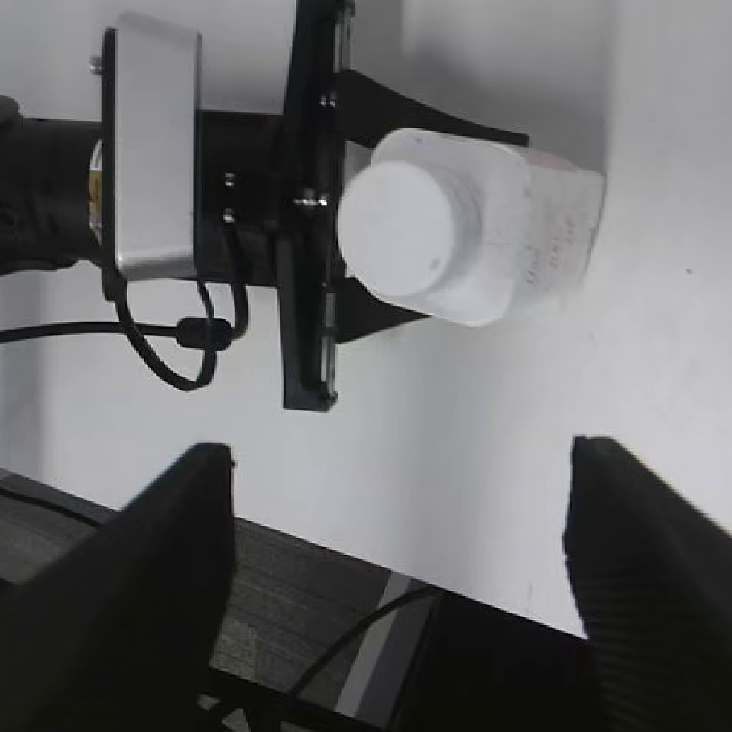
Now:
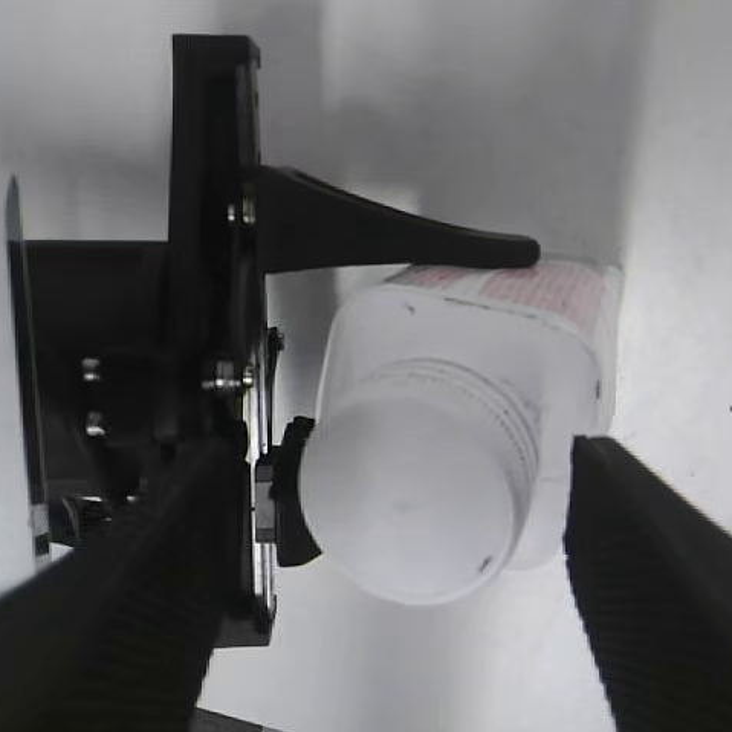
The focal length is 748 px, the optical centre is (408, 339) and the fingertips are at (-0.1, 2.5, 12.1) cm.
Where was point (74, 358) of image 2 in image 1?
[220, 172]
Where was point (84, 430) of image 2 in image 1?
[222, 220]
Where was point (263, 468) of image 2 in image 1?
[331, 285]
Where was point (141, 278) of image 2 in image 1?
[263, 136]
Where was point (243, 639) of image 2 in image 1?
[309, 404]
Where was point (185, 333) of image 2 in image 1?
[287, 166]
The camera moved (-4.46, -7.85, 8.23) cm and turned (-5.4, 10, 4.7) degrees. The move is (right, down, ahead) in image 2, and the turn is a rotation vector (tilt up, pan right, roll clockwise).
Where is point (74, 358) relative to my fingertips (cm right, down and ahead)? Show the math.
In image 1: (220, 172)
Lens distortion: small
With the camera's turn undone = (220, 172) rotated by (5.4, -10, -4.7) degrees = (48, 106)
Shift in y = 106 - 358 = -252 px
Pixels from centre = 106 - 339 = -233 px
Depth = (focal length * move down - pixels from centre * move ahead) / shift = (748 * (-7.85) - (-233) * 8.23) / (-252) = (-5871.8 - (-1917.59)) / (-252) = -3954.21 / (-252) = 15.7 cm
Right of the camera = (x - centre x) * depth / focal length = (74 - 408) * 15.7 / 748 = -7.0 cm
Down from the camera = (y - centre y) * depth / focal length = (358 - 339) * 15.7 / 748 = 0.4 cm
From the fingertips = (right, down, depth) - fingertips = (-7.0, 0.4, 15.7) - (-0.1, 2.5, 12.1) = (-6.9, -2.1, 3.6) cm
Between the fingers? no
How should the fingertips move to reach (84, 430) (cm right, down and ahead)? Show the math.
In image 1: (222, 220)
Lens distortion: small
With the camera's turn undone = (222, 220) rotated by (5.4, -10, -4.7) degrees = (57, 159)
Shift in y = 159 - 430 = -271 px
Pixels from centre = 159 - 339 = -180 px
Depth = (focal length * move down - pixels from centre * move ahead) / shift = (748 * (-7.85) - (-180) * 8.23) / (-271) = (-5871.8 - (-1481.4)) / (-271) = -4390.4 / (-271) = 16.2 cm
Right of the camera = (x - centre x) * depth / focal length = (84 - 408) * 16.2 / 748 = -7.0 cm
Down from the camera = (y - centre y) * depth / focal length = (430 - 339) * 16.2 / 748 = 2.0 cm
From the fingertips = (right, down, depth) - fingertips = (-7.0, 2.0, 16.2) - (-0.1, 2.5, 12.1) = (-6.9, -0.5, 4.1) cm
Between the fingers? no
